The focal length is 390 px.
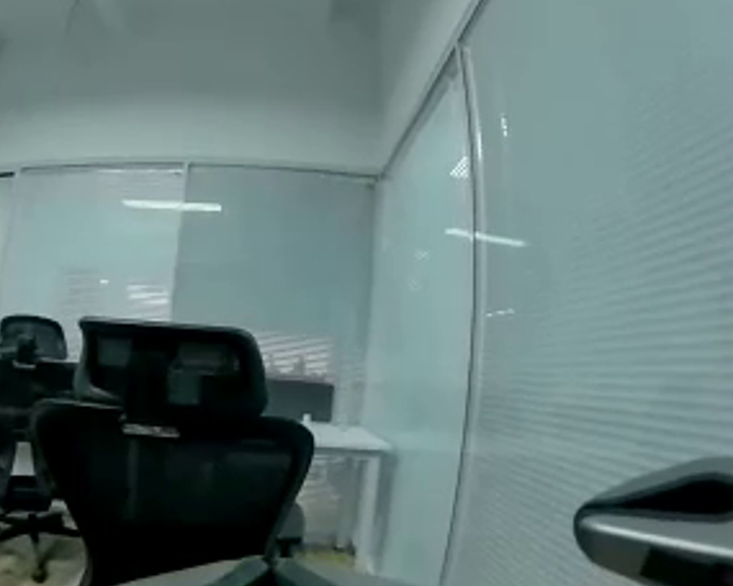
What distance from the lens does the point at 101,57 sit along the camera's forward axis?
8.033 feet

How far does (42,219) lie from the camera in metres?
2.12

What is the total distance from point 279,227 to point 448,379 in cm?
153.2

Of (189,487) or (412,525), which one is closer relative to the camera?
(189,487)

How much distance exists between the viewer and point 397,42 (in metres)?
2.48

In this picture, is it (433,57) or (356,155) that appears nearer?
(433,57)

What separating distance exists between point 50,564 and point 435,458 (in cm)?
192.0

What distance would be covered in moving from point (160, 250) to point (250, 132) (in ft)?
3.36

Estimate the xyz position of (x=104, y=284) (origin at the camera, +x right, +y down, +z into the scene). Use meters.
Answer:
(-1.660, -0.117, 2.142)

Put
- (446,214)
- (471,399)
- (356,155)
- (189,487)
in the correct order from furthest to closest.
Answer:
1. (356,155)
2. (446,214)
3. (471,399)
4. (189,487)

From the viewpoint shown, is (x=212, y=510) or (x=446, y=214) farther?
(x=446, y=214)

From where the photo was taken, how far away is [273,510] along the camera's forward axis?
0.62 meters

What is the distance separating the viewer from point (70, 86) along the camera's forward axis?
2351 mm

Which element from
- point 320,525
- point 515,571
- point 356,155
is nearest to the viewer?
point 515,571

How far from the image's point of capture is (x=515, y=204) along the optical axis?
1.19 meters

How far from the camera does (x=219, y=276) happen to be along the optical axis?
7.612ft

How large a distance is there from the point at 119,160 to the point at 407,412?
243.9 centimetres

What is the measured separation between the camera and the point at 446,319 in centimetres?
152.9

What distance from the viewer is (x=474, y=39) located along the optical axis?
1469 mm

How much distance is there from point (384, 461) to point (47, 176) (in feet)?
9.62

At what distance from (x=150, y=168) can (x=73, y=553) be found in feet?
8.11

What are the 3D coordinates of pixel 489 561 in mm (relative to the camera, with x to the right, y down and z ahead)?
(390, 735, 955)

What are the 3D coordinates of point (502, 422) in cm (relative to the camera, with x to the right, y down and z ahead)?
(40.1, 35.7, 108.4)
